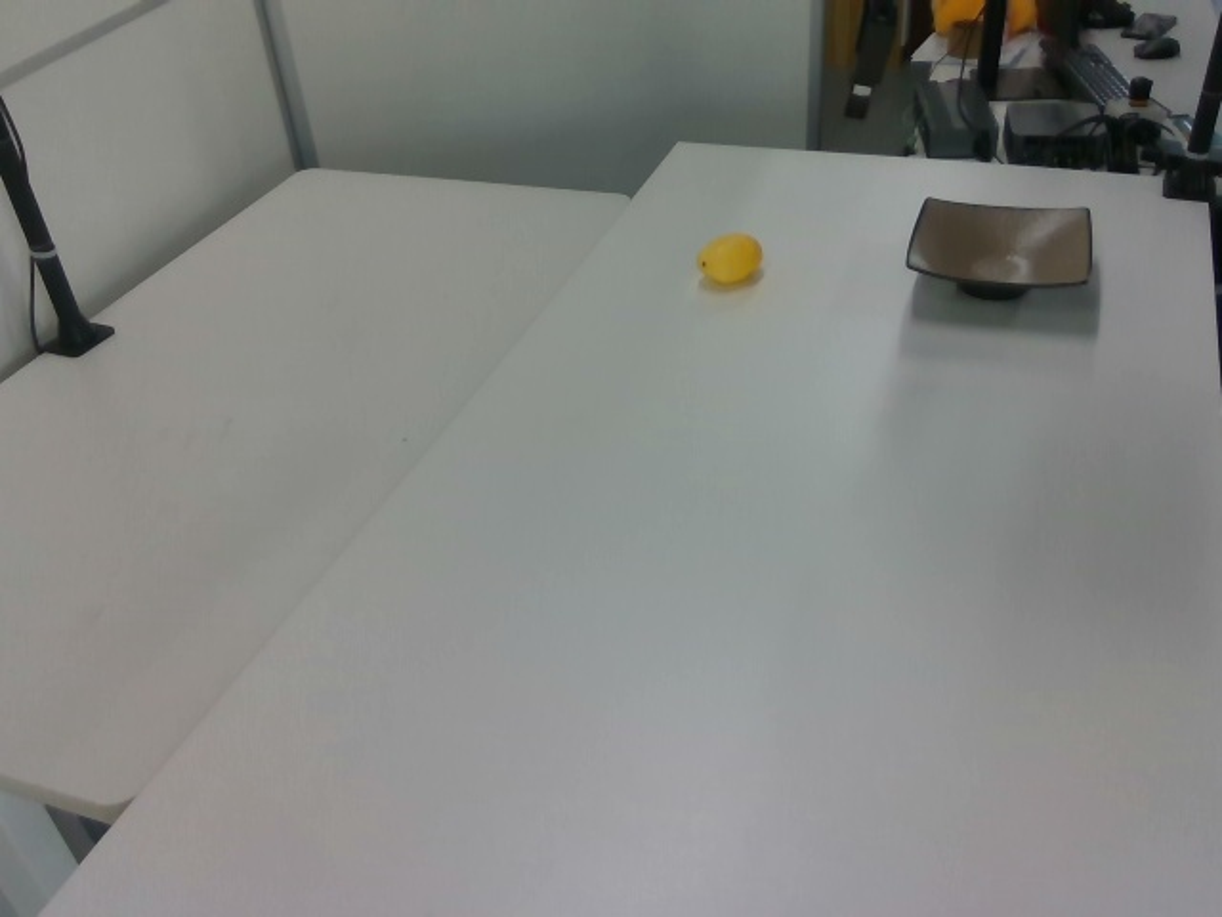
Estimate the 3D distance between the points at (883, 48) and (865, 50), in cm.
1.6
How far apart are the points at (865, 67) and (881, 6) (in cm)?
12.2
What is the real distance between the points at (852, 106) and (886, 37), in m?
0.079
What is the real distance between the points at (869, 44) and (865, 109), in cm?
7.5
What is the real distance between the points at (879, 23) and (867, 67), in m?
0.138
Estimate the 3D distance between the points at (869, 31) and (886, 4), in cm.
3.7
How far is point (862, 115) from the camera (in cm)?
115.9
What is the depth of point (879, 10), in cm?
110.9
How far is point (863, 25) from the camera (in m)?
1.133
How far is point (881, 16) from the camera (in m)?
1.112
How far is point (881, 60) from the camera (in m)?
1.104
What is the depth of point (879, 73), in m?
1.111
